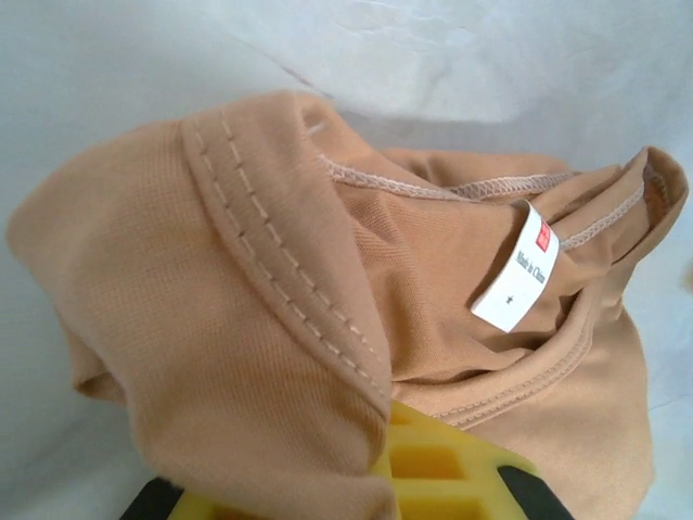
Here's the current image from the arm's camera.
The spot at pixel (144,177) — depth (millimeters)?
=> roughly 66 millimeters
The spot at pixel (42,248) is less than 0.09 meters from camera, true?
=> yep
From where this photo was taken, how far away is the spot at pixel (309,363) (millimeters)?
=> roughly 66 millimeters
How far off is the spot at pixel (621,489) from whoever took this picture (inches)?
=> roughly 5.6 inches
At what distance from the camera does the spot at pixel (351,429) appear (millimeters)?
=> roughly 65 millimeters
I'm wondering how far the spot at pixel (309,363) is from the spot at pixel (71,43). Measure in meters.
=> roughly 0.090 meters
